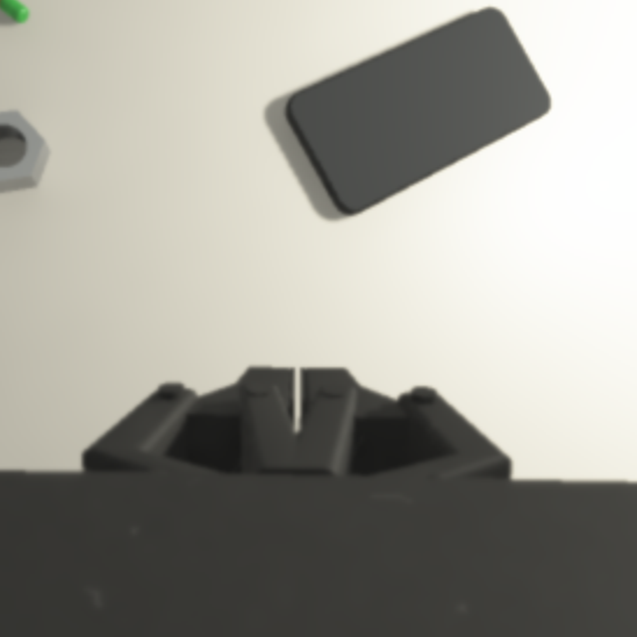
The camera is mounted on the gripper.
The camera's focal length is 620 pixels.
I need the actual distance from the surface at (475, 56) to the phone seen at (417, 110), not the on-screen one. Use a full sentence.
Taking depth into account, the surface at (475, 56) and the phone seen at (417, 110) are 51 millimeters apart.

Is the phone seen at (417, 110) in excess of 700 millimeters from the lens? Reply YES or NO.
NO

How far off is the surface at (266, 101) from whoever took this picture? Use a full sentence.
The camera is separated from the surface at (266, 101) by 329 millimeters.

